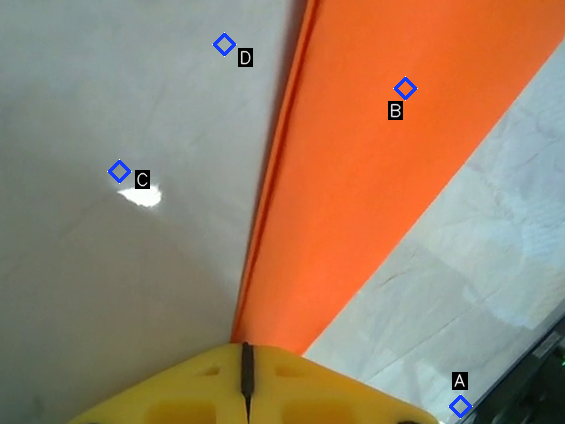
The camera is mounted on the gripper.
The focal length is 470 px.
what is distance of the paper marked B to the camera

The distance between the lens and the paper marked B is 93 millimeters.

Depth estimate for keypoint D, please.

In this image, the depth of keypoint D is roughly 63 millimeters.

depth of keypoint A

By my estimate, keypoint A is 263 millimeters from the camera.

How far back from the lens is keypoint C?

The estimated depth of keypoint C from the camera is 59 millimeters.

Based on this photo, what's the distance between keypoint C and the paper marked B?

Between keypoint C and the paper marked B, the distance is 60 millimeters.

